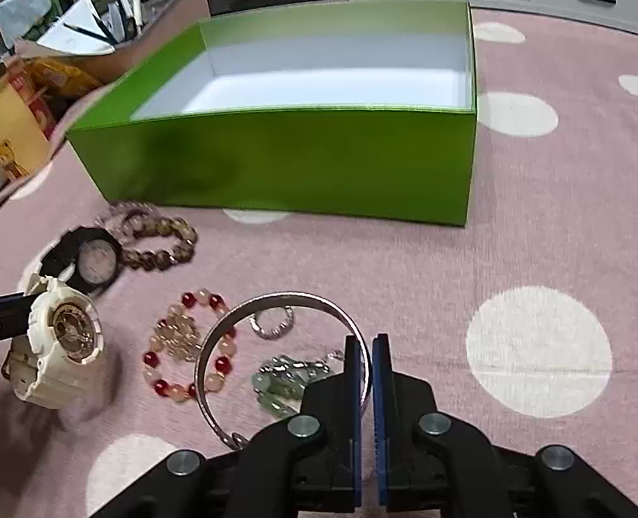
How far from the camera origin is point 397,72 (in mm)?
334

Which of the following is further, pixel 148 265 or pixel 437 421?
pixel 148 265

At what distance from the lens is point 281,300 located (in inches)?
5.68

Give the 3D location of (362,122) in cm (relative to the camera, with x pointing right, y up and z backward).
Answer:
(1.9, 6.3, -17.4)

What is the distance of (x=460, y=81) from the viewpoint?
309mm

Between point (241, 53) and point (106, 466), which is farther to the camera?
point (241, 53)

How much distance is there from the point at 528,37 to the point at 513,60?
8.7 cm

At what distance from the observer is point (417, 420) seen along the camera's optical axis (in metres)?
0.08

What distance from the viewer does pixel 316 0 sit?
152.3cm

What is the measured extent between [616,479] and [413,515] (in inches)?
3.41

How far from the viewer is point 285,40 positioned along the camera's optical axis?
0.35 metres

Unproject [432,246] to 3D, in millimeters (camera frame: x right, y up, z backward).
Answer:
(60, 7, -206)

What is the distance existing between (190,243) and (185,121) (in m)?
0.07

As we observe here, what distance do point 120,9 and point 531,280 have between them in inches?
22.88

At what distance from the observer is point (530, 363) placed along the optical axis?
6.04 inches

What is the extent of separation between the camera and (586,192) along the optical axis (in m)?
0.21

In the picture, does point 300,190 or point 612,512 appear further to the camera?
point 300,190
